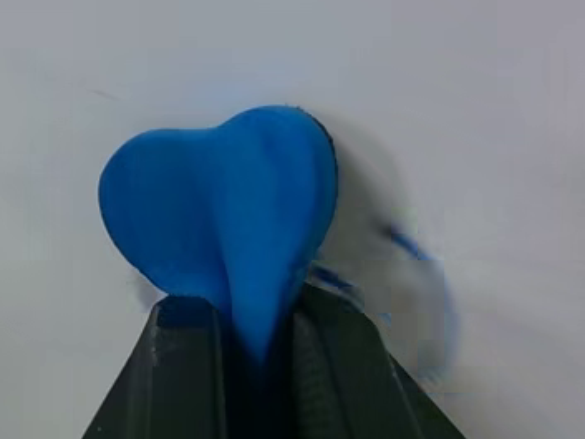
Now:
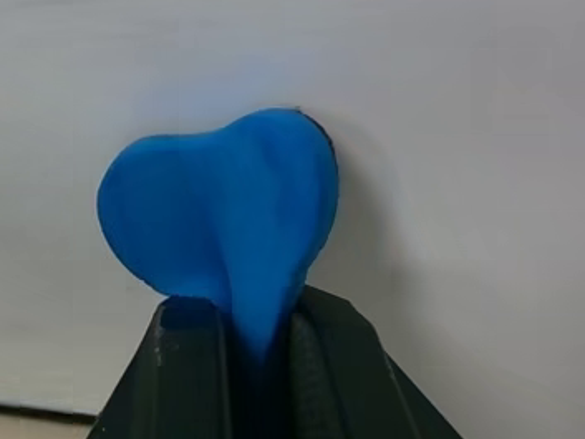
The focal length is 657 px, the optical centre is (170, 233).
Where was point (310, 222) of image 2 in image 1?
moved
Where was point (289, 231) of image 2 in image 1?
moved
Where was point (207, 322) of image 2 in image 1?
on the gripper
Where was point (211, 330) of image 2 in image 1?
on the gripper
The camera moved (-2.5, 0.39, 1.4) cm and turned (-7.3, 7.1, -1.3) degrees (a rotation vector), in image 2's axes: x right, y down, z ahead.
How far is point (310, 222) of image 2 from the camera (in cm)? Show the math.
Match in image 1: it moved, so can't triangulate
Depth by eye ≈ 8.3 cm
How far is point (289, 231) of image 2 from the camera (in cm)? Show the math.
Match in image 1: it moved, so can't triangulate
Depth by eye ≈ 8.4 cm
